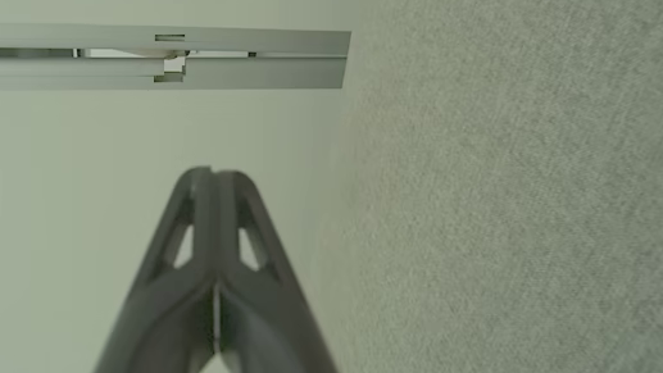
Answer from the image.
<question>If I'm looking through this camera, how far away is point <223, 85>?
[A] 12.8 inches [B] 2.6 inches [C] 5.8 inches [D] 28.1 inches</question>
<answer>D</answer>
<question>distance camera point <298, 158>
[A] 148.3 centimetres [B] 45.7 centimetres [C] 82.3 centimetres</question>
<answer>C</answer>
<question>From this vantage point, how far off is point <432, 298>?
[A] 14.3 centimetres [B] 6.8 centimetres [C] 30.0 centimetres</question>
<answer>C</answer>
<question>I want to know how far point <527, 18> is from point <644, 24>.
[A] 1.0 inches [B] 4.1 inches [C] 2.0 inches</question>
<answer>C</answer>
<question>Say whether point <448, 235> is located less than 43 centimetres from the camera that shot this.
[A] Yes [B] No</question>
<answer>A</answer>
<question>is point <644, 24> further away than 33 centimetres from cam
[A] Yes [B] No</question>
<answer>B</answer>
